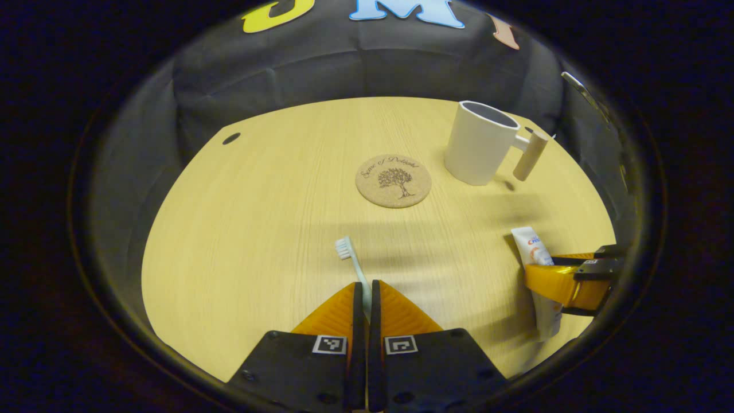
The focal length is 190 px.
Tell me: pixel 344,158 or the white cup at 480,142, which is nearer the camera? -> white cup at 480,142
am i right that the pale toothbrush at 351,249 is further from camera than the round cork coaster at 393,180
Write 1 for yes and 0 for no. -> 0
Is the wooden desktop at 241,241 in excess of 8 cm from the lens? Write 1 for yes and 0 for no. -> 1
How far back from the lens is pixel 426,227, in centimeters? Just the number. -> 19.1
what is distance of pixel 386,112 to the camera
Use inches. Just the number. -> 14.2
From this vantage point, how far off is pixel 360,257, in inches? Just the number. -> 6.9
